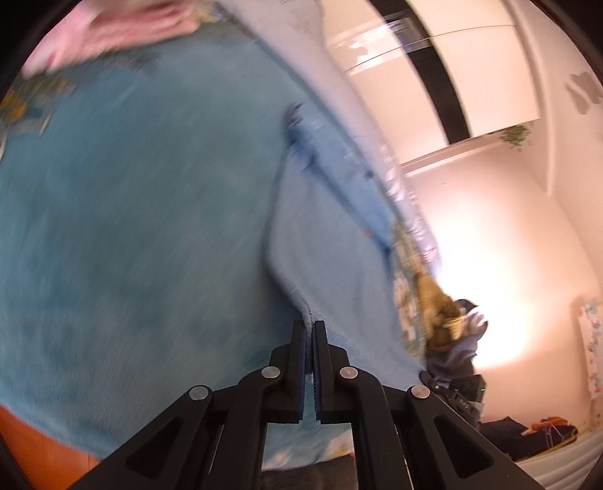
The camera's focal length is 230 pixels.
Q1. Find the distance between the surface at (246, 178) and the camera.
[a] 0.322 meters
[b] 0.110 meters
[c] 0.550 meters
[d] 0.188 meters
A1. [d]

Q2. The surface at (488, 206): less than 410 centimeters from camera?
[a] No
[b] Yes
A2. [b]

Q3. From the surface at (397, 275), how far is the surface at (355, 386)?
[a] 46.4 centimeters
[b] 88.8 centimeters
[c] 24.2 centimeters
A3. [a]

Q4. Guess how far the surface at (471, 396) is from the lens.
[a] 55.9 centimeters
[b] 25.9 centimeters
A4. [b]

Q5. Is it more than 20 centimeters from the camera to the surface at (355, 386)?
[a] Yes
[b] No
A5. [b]

